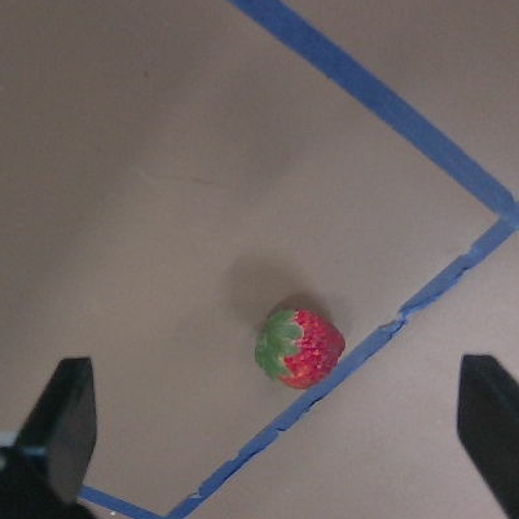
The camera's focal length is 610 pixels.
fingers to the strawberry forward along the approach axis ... 7 cm
